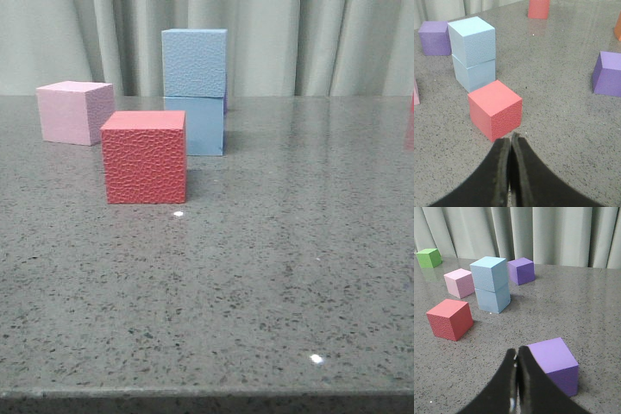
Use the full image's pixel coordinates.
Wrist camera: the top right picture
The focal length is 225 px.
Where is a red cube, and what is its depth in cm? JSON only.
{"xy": [496, 115], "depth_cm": 31.9}
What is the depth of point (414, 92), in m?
0.394
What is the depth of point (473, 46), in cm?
37.8
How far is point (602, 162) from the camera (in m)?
0.331
